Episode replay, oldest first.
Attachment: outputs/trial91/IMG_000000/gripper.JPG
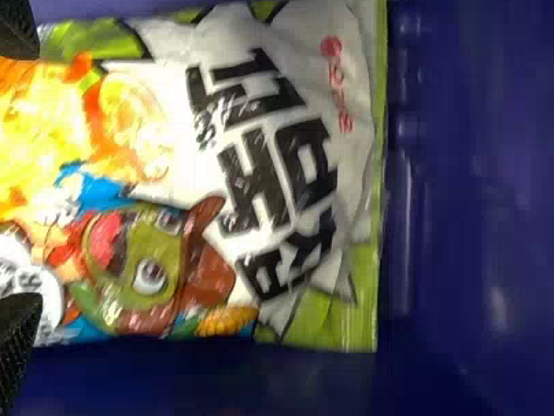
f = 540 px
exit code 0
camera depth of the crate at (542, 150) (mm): 190
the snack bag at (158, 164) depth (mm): 210
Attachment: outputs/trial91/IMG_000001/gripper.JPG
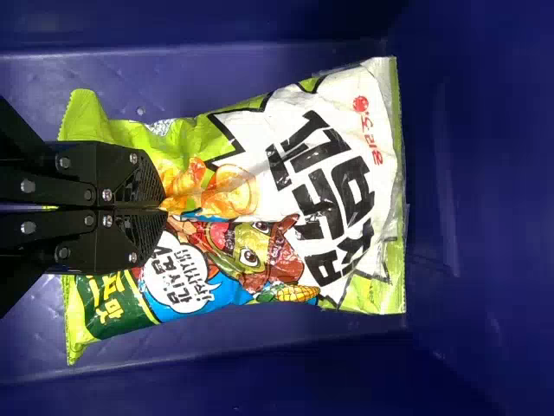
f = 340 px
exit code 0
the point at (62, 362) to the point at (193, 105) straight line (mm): 182
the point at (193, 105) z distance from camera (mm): 222
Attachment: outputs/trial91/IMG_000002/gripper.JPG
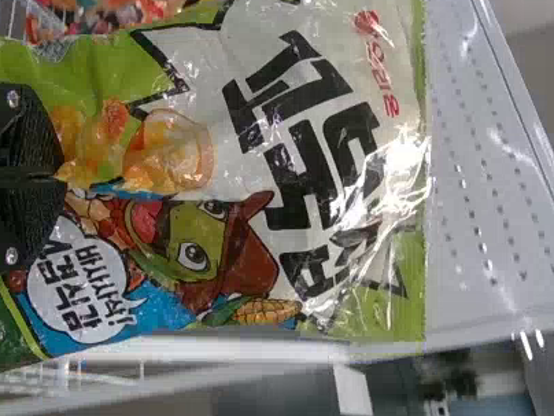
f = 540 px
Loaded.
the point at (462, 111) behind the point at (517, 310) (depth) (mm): 76
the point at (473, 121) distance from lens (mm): 541
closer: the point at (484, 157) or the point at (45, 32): point at (484, 157)
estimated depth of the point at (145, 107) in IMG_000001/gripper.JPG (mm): 217
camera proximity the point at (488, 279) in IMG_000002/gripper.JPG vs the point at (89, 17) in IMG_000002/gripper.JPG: point at (488, 279) in IMG_000002/gripper.JPG
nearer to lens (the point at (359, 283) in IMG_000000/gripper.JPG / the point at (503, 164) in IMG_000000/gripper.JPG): point at (503, 164) in IMG_000000/gripper.JPG
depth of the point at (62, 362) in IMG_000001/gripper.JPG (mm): 211
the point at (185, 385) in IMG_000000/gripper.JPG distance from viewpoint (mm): 232
